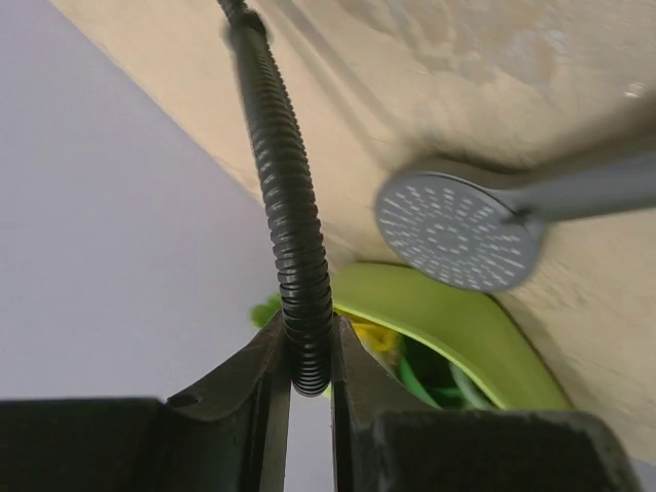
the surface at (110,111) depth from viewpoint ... 48.7 centimetres.
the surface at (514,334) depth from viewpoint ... 36.8 centimetres.
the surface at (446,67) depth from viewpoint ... 20.6 centimetres.
